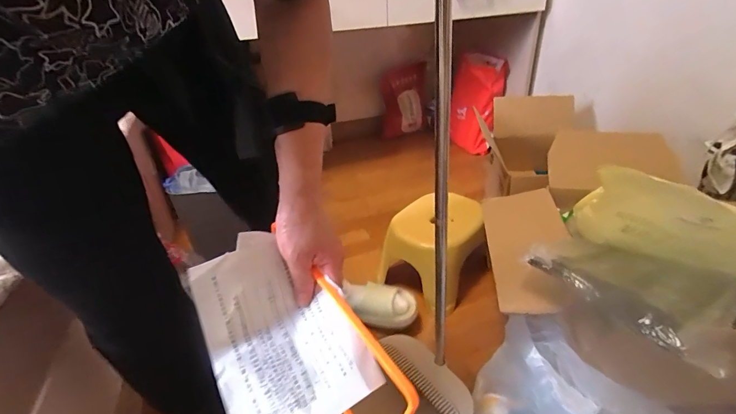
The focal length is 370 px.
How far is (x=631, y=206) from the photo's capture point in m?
0.574

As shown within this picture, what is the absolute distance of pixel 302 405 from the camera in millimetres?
318

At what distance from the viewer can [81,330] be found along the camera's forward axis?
24.00 inches

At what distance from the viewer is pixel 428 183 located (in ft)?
5.663

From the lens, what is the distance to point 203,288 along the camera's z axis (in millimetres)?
345

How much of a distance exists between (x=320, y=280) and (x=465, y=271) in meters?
0.627

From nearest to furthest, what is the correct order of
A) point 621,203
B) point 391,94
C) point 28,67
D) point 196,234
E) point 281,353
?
1. point 28,67
2. point 281,353
3. point 621,203
4. point 196,234
5. point 391,94

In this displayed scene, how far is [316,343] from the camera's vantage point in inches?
13.85

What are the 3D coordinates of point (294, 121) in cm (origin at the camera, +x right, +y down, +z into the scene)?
(-7.4, -8.6, 36.8)

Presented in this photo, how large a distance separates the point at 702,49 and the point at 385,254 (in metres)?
0.970

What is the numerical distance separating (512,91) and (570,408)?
4.017 feet

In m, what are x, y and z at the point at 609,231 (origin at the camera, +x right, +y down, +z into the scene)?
(0.415, 0.041, 0.633)

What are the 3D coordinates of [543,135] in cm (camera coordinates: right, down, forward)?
(63.2, -25.9, 132.9)

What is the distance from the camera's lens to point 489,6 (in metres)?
1.202

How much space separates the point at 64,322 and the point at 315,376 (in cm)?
49.6

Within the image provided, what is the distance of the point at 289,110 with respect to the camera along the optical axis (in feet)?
1.205

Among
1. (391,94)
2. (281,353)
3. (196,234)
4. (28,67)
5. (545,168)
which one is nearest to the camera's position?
(28,67)

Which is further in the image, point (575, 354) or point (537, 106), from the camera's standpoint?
point (537, 106)

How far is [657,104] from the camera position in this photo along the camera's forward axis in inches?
41.68

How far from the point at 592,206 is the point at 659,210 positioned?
9.3cm

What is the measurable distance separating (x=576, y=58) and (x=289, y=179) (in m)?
1.405

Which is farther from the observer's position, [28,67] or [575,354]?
[575,354]
